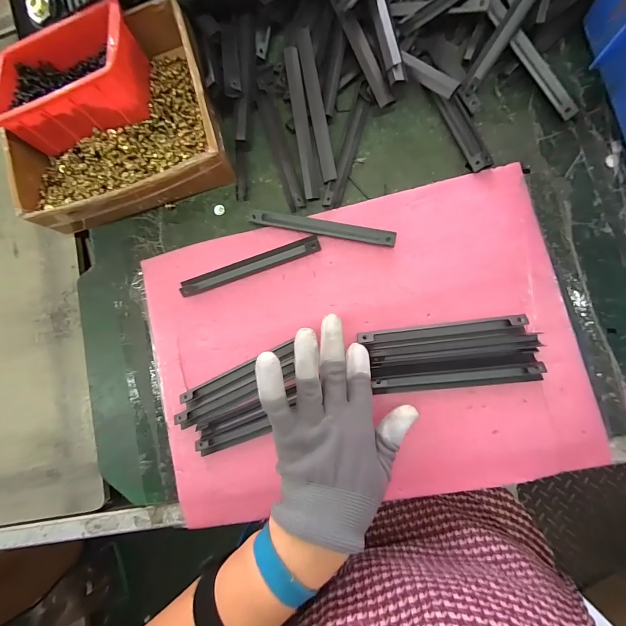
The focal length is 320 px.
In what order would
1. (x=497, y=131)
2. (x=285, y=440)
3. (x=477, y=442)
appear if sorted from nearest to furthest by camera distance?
(x=285, y=440)
(x=477, y=442)
(x=497, y=131)

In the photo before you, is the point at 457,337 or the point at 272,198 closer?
the point at 457,337

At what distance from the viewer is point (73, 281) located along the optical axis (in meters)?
0.363

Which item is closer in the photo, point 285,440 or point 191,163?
point 285,440

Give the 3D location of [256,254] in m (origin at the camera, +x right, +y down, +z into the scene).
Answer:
(-0.059, -0.059, 0.325)

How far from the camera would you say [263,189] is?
34.0cm

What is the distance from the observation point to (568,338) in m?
0.291

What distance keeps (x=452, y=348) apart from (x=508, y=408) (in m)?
0.070

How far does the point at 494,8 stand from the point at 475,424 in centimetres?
38.4

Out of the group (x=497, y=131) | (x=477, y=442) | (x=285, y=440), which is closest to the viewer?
(x=285, y=440)

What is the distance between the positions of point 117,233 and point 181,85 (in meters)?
0.170

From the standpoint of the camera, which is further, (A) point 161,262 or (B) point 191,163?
(A) point 161,262

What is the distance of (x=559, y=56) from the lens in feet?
1.052

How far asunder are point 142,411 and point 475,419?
0.328 metres

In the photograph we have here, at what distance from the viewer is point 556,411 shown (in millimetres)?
286

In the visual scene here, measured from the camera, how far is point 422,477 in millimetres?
295

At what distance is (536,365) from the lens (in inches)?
11.22

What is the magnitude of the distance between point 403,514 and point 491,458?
0.111 metres

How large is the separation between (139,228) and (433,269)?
0.313 meters

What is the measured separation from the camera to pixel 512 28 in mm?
302

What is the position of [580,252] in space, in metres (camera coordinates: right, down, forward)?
(0.242, -0.054, 0.302)

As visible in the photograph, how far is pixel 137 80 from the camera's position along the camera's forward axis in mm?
312

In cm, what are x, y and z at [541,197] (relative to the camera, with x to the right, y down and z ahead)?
(21.4, -10.8, 31.1)
